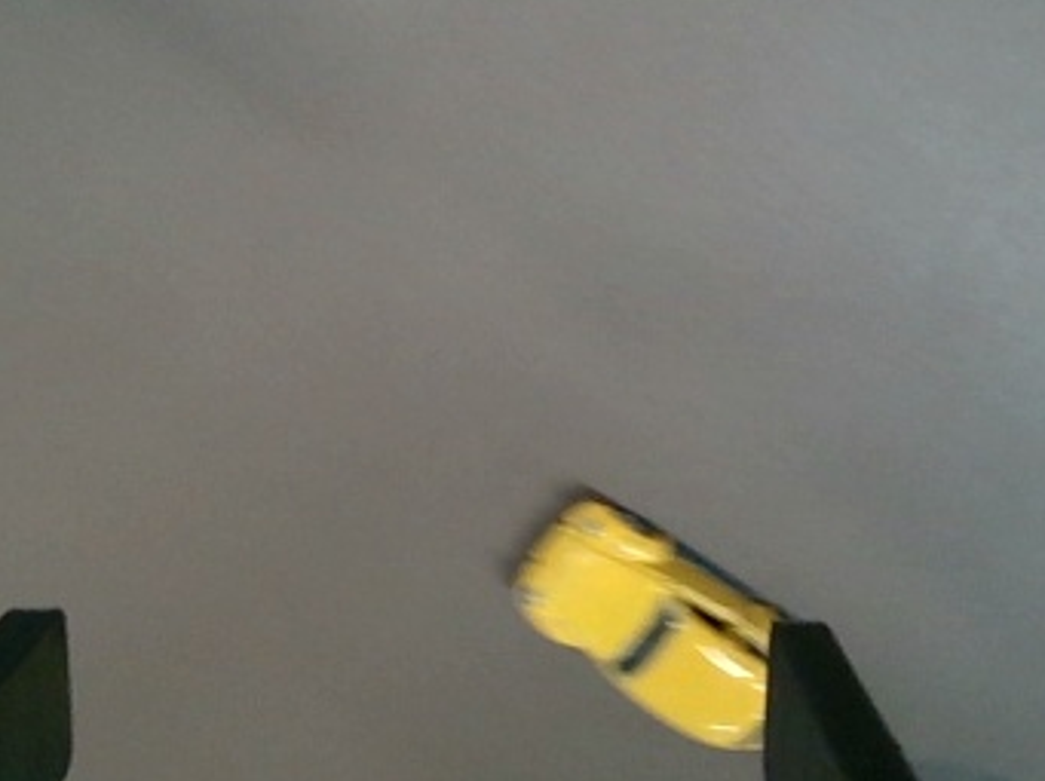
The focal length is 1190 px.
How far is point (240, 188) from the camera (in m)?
0.372
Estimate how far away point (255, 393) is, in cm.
38.7
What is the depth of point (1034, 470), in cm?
38.2
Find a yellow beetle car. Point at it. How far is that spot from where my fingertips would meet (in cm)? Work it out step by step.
Where the fingertips would meet: pixel (419, 685), depth: about 16.4 cm
Yellow beetle car: pixel (678, 635), depth: about 36.7 cm
Ahead = object depth - fingertip depth = 36.7 - 16.4 = 20.3 cm
Right of the fingertips: about 6.8 cm
Down from the fingertips: about 6.1 cm
Straight-line distance = sqrt(ahead^2 + right^2 + down^2) = sqrt(20.3^2 + 6.8^2 + 6.1^2) = 22.3 cm
